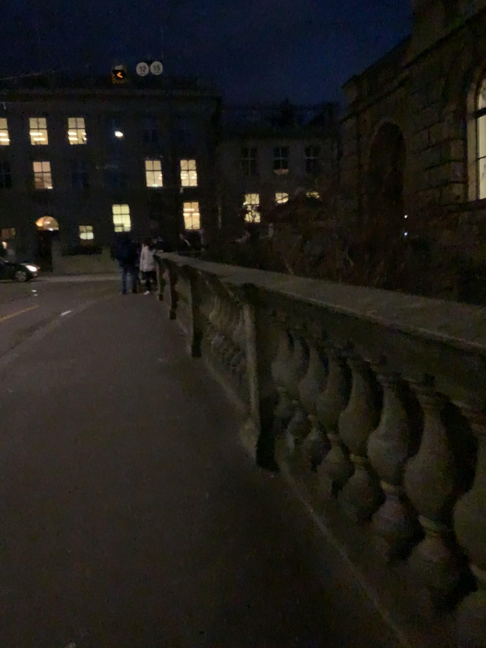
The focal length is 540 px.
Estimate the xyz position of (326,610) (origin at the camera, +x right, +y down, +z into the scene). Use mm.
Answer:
(285, 989, 1832)

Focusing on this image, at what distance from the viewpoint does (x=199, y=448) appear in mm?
3363

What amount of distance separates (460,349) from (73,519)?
208 centimetres

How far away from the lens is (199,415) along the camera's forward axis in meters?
4.00

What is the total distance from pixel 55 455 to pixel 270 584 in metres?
1.92

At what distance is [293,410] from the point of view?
2.85m

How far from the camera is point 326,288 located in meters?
2.08

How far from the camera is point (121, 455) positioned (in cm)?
332

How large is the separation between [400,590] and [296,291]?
1121 mm

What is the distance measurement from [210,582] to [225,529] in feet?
1.23

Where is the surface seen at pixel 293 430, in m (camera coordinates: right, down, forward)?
(0.27, 0.59, 2.83)

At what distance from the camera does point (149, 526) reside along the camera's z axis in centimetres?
247

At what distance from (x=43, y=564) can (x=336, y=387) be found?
1429 mm

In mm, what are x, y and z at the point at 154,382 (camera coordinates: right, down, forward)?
(-800, 597, 4965)

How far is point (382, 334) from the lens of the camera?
1.70 metres

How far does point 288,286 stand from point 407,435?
848 millimetres

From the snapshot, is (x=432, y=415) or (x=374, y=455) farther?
(x=374, y=455)

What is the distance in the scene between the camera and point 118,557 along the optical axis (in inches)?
88.5

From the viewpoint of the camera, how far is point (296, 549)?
2205 millimetres
